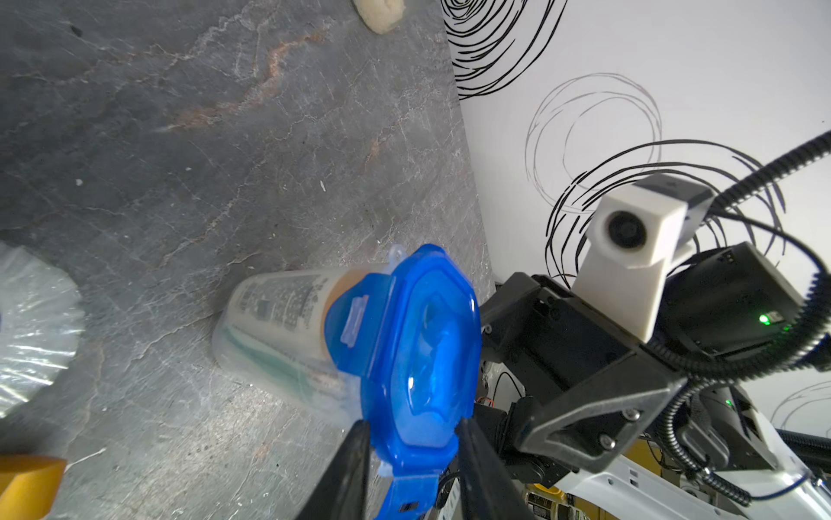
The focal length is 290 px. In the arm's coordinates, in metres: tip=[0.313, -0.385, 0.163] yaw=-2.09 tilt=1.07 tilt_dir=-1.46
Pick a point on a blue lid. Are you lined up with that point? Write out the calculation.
Blue lid: at (402, 329)
Spot straight below the gripper: (403, 424)
Error right in the image ~ 0.001 m
Error up in the image ~ 0.029 m
Image right, in the arm's axes = (cos(yaw), sin(yaw)) = (cos(-2.09), sin(-2.09)) = (-0.496, -0.868)
Image up, in the arm's axes = (-sin(yaw), cos(yaw)) = (0.868, -0.496)
Move = error right * image right + error up * image up = 0.001 * (-0.496, -0.868) + 0.029 * (0.868, -0.496) = (0.025, -0.015) m
New position = tip + move = (0.313, -0.385) + (0.025, -0.015) = (0.338, -0.400) m
Length of the move = sqrt(0.025**2 + (-0.015)**2) = 0.029 m
Lined up (within 0.02 m)? 0.029 >= 0.02, so no
